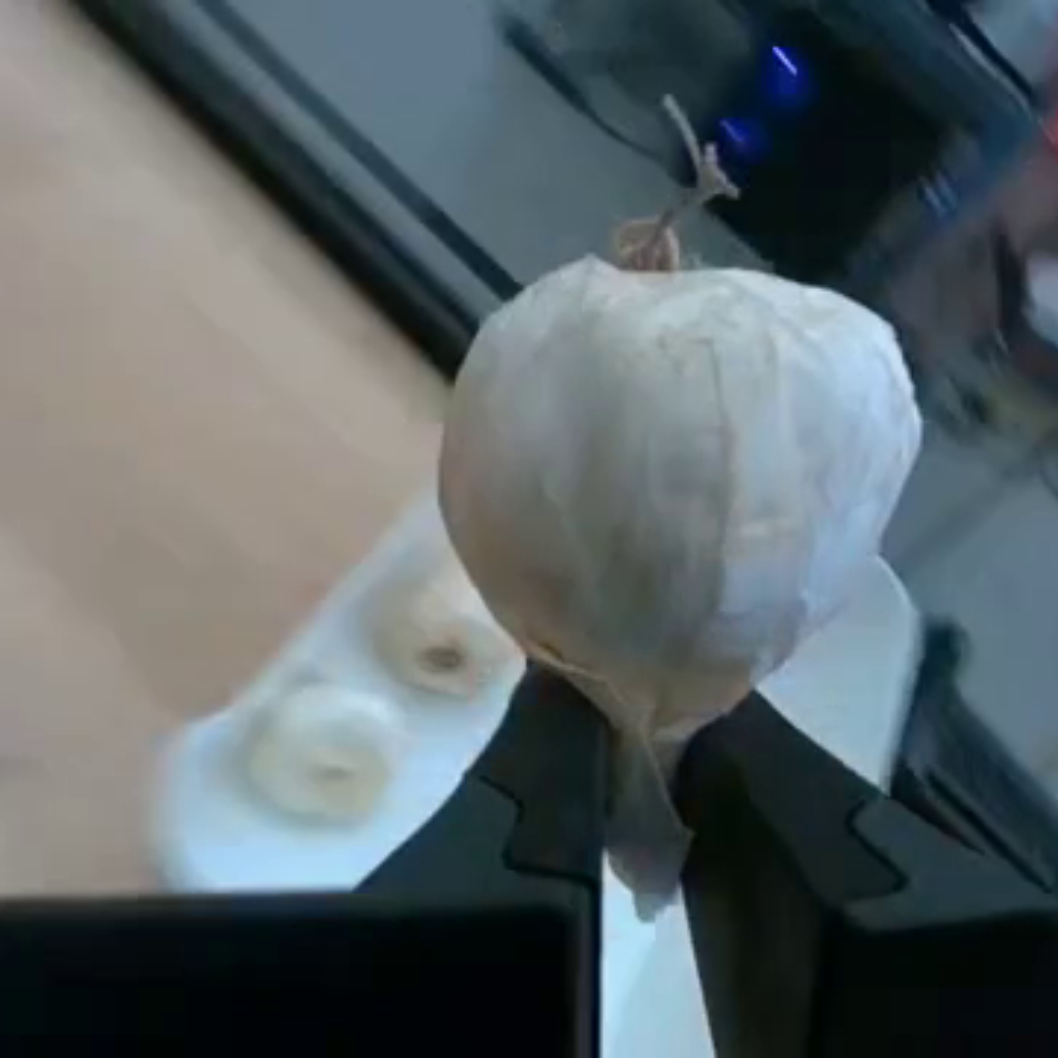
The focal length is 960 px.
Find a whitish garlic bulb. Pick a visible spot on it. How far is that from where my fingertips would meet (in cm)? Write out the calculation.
Where the fingertips would meet: at (660, 699), depth ≈ 10.9 cm
Whitish garlic bulb: at (439, 642), depth ≈ 25.6 cm
Ahead = object depth − fingertip depth = 25.6 − 10.9 = 14.7 cm
Right of the fingertips ≈ -4.5 cm
Down from the fingertips ≈ 1.0 cm
Straight-line distance = √(ahead² + right² + down²) = √(14.7² + (-4.5)² + 1.0²) = 15.4 cm
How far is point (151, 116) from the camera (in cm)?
35.5
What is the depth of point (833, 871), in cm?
6.3
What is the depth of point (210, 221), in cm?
34.2
